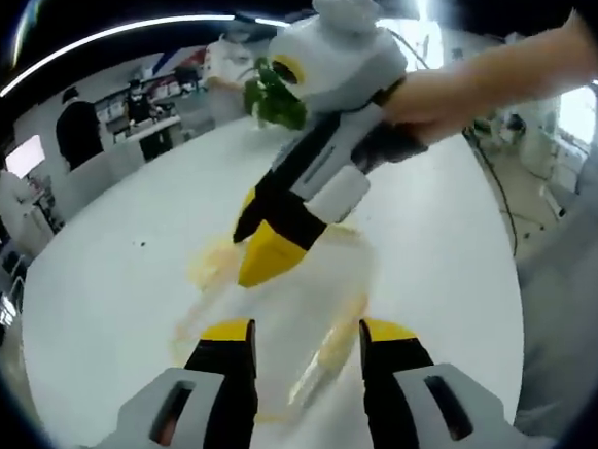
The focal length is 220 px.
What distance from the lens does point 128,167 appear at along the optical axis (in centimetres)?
180.5

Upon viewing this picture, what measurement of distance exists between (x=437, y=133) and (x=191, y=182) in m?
0.548

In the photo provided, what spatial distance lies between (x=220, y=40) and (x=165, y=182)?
1298 mm

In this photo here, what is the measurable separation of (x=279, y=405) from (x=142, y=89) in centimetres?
459.6

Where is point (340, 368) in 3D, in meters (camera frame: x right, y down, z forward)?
(0.035, 0.130, 0.163)

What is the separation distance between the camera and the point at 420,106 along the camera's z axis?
0.317 ft

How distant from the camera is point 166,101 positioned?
119.07 inches

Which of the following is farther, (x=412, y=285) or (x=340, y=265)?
(x=340, y=265)

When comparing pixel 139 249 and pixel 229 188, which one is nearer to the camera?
pixel 139 249

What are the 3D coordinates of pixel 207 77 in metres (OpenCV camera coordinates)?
(-0.612, -0.948, 1.096)

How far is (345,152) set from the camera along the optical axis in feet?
0.346

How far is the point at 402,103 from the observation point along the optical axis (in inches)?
3.86

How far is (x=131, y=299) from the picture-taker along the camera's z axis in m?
0.238

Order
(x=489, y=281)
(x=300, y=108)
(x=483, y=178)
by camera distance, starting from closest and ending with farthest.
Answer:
(x=489, y=281), (x=483, y=178), (x=300, y=108)

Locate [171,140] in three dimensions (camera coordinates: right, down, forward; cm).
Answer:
(-185.3, -118.6, 258.4)

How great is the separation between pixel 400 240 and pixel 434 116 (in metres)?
0.203

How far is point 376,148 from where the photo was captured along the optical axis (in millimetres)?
114

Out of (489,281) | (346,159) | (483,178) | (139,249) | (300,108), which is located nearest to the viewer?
(346,159)

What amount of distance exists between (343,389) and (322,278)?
0.424 ft

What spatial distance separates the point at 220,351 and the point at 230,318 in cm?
15.7

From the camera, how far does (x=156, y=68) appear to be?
2.758m

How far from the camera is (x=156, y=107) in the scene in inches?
115.95
